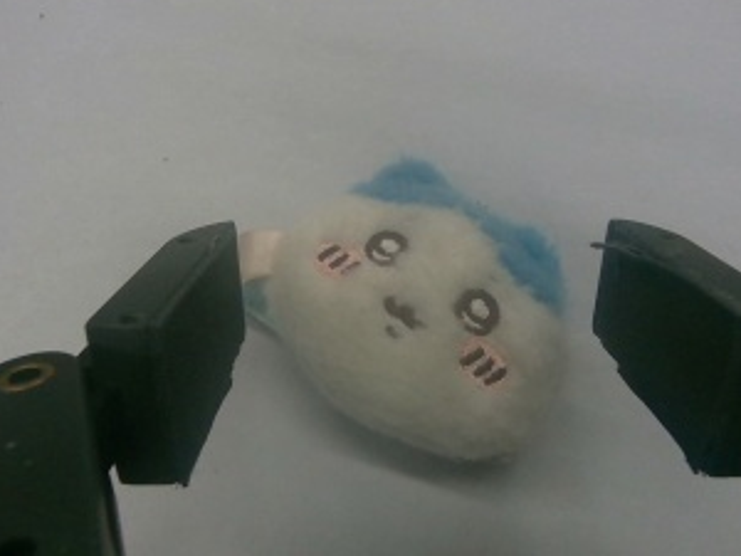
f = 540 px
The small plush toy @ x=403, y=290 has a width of 6 cm.
